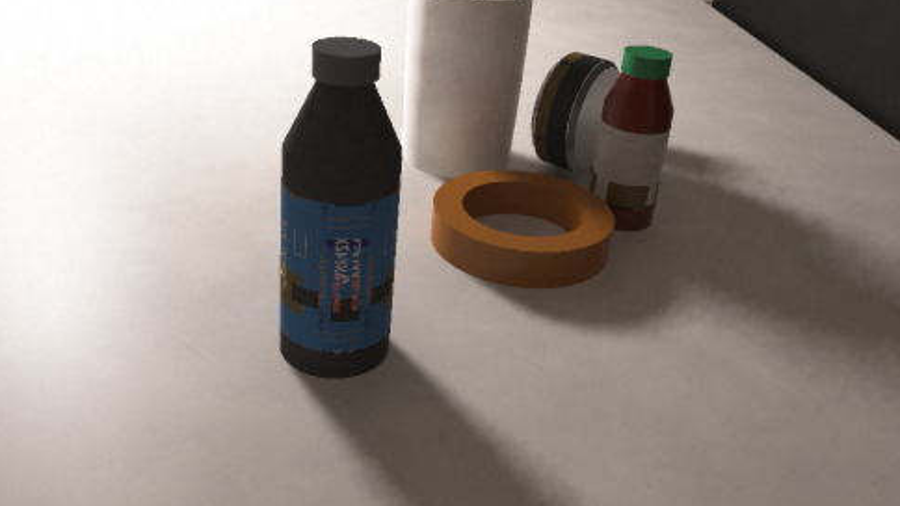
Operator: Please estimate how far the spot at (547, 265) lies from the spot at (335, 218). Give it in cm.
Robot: 16.3
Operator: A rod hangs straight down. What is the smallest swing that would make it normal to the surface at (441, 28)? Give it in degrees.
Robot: 90
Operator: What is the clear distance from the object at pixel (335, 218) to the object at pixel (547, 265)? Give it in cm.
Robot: 7.8
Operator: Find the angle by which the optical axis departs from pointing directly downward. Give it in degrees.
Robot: 61
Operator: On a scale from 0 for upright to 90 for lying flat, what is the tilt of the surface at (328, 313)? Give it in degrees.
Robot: 0
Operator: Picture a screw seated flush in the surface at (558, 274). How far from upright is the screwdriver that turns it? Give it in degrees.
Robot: 90
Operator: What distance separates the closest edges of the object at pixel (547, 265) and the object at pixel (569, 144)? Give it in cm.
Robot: 4.0
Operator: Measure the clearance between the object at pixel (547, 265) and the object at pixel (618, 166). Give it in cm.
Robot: 0.7
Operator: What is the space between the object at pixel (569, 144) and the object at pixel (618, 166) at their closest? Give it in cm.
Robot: 2.8
